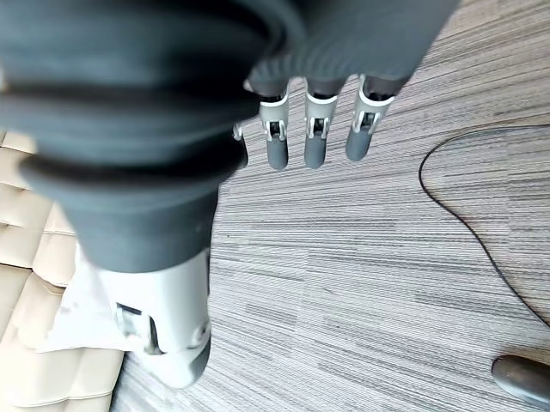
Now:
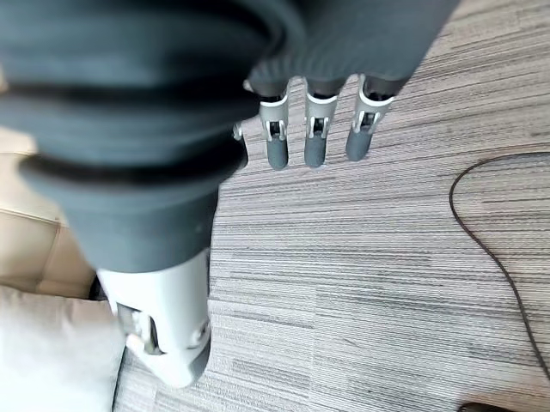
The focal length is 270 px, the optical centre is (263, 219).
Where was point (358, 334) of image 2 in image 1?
[335, 284]
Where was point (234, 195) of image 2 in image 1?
[257, 178]
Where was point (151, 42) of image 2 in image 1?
on the gripper
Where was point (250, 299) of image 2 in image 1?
[261, 260]
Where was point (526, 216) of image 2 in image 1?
[478, 186]
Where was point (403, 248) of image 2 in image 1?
[376, 217]
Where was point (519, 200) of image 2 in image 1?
[476, 173]
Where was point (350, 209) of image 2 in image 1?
[340, 187]
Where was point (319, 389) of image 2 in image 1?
[302, 325]
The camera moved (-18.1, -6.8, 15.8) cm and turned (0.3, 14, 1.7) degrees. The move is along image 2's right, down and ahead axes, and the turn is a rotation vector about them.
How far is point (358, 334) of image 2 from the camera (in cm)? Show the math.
Match in image 1: (335, 284)
Lens distortion: small
Without the rotation = (335, 284) rotated by (-0.3, -14, -1.7) degrees = (269, 282)
Disparity in x = 269 - 358 = -89 px
Pixels from centre = 269 - 263 = 6 px
Depth = (focal length * move right - pixels from centre * move ahead) / disparity = (270 * (-18.1) - 6 * 15.8) / (-89) = (-4887 - 94.8) / (-89) = -4981.8 / (-89) = 56.0 cm
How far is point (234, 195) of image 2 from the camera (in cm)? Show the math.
Match in image 1: (257, 178)
Lens distortion: small
Without the rotation = (257, 178) rotated by (-0.3, -14, -1.7) degrees = (188, 179)
Disparity in x = 188 - 234 = -46 px
Pixels from centre = 188 - 263 = -75 px
Depth = (focal length * move right - pixels from centre * move ahead) / disparity = (270 * (-18.1) - (-75) * 15.8) / (-46) = (-4887 - (-1185)) / (-46) = -3702 / (-46) = 80.5 cm
